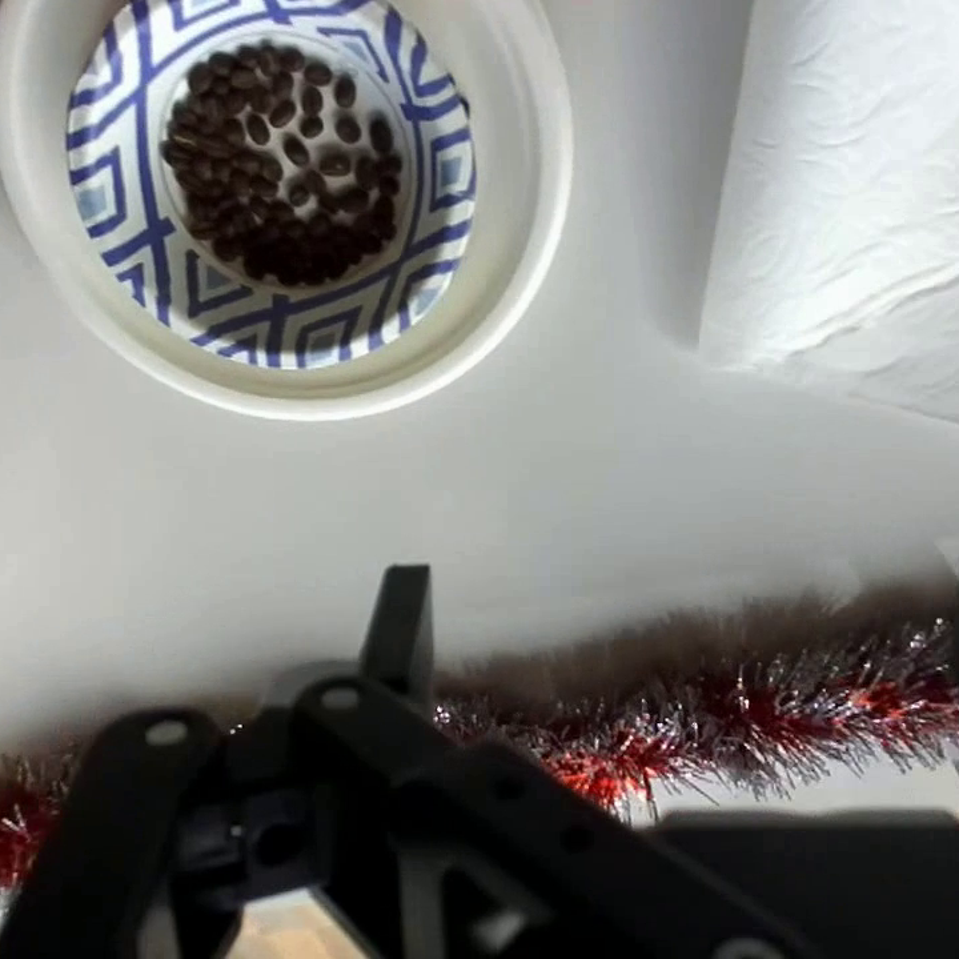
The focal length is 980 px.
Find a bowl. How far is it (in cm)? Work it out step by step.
Location: (444, 172)
Edge pixels: (71, 185), (476, 185)
Apparent span = 476 − 71 = 405 px
Physical span ≈ 15.8 cm
Depth = focal length × physical span ÷ apparent span = 980 × 15.8 ÷ 405 = 38.2 cm
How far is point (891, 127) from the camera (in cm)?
36.5
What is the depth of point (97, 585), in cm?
50.6
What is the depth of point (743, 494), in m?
0.474
